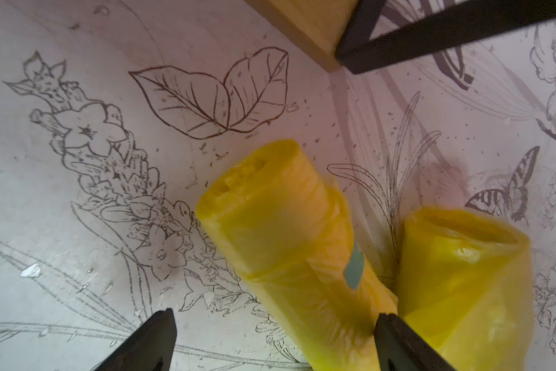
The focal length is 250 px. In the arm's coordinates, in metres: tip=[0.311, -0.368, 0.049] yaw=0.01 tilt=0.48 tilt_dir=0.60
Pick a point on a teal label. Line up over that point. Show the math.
Teal label: pixel (354, 271)
Going straight down, the gripper lands at: (277, 326)
Error right in the picture ≈ 0.026 m
Error up in the picture ≈ 0.021 m
Picture right, in the arm's axes = (cos(yaw), sin(yaw)) = (cos(0.01), sin(0.01)) = (1.000, 0.010)
Picture up, in the arm's axes = (-sin(yaw), cos(yaw)) = (-0.010, 1.000)
Move = error right × picture right + error up × picture up = 0.026 × (1.000, 0.010) + 0.021 × (-0.010, 1.000) = (0.026, 0.021) m
Goal = tip + move = (0.311, -0.368) + (0.026, 0.021) = (0.337, -0.347) m
Distance to move = √(0.026² + 0.021²) = 0.033 m
Already lined up (within 0.02 m)? 0.033 ≥ 0.02, so no
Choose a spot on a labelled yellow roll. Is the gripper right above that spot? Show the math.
Labelled yellow roll: pixel (291, 244)
Going straight down, the gripper lands at: (277, 326)
Error right in the picture ≈ 0.001 m
Error up in the picture ≈ 0.035 m
Picture right, in the arm's axes = (cos(yaw), sin(yaw)) = (cos(0.01), sin(0.01)) = (1.000, 0.010)
Picture up, in the arm's axes = (-sin(yaw), cos(yaw)) = (-0.010, 1.000)
Move = error right × picture right + error up × picture up = 0.001 × (1.000, 0.010) + 0.035 × (-0.010, 1.000) = (0.001, 0.035) m
Goal = tip + move = (0.311, -0.368) + (0.001, 0.035) = (0.312, -0.333) m
Distance to move = √(0.001² + 0.035²) = 0.035 m
Lined up (within 0.02 m)? 0.035 ≥ 0.02, so no
